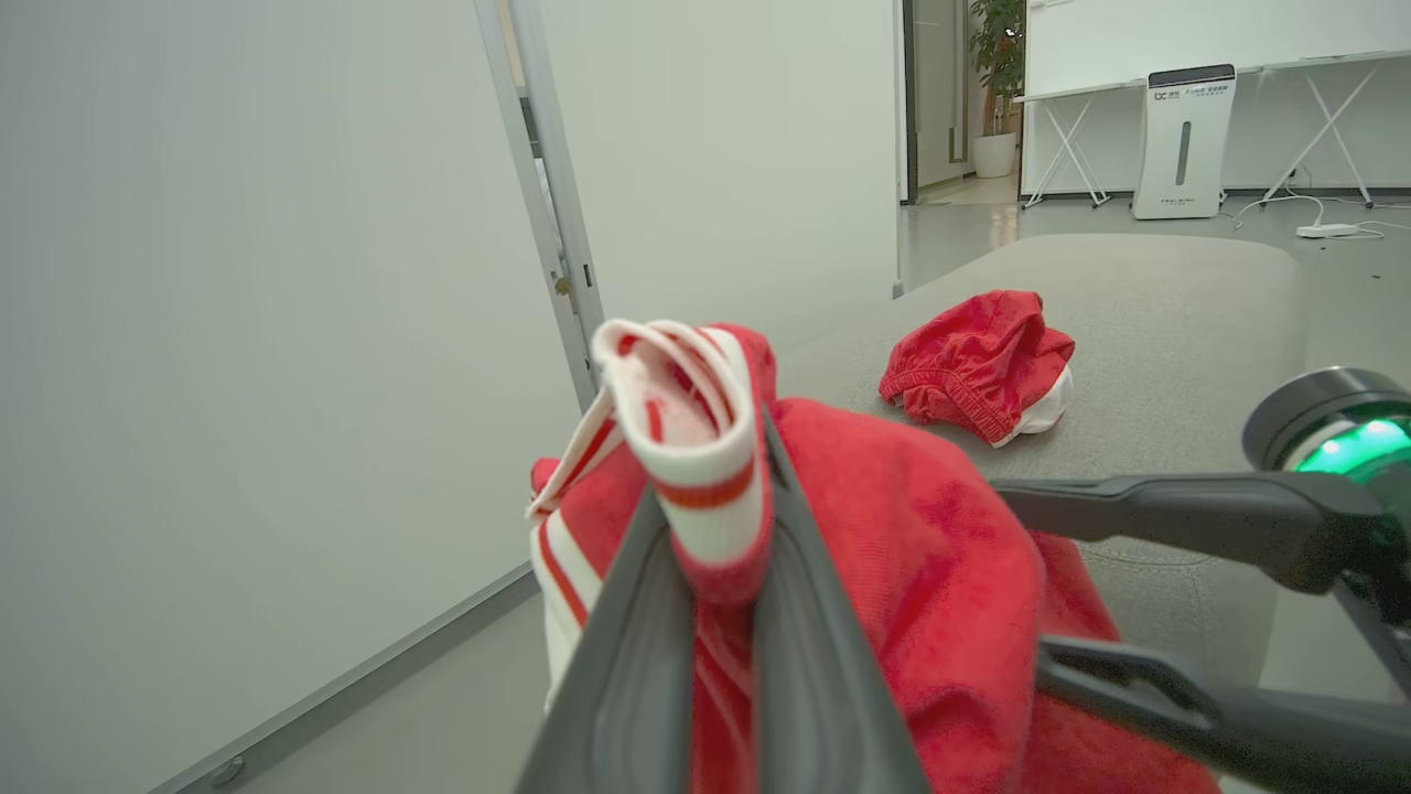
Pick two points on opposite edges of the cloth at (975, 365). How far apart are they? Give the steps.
True span ≈ 12.8 cm
Edges: (942, 313), (1018, 433)
Span in the image = √((1018 − 942)² + (433 − 313)²) = 142 px
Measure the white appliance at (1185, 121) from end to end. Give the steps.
True span ≈ 69.3 cm
Edges: (1175, 217), (1192, 68)
Span in the image = √((1192 − 1175)² + (217 − 68)²) = 150 px
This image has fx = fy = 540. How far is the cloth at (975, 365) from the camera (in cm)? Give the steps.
Distance from the camera = focal length × true span / span in the image = 540 × 12.8 / 142 = 48.7 cm
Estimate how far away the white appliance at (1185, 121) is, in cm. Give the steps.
Distance from the camera = focal length × true span / span in the image = 540 × 69.3 / 150 = 249.5 cm
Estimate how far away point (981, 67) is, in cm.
439.2
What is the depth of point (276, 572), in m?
0.62
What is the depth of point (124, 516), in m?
0.52
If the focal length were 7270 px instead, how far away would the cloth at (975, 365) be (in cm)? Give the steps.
Distance from the camera = focal length × true span / span in the image = 7270 × 12.8 / 142 = 655.3 cm
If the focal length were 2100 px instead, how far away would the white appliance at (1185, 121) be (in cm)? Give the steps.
Distance from the camera = focal length × true span / span in the image = 2100 × 69.3 / 150 = 970.2 cm
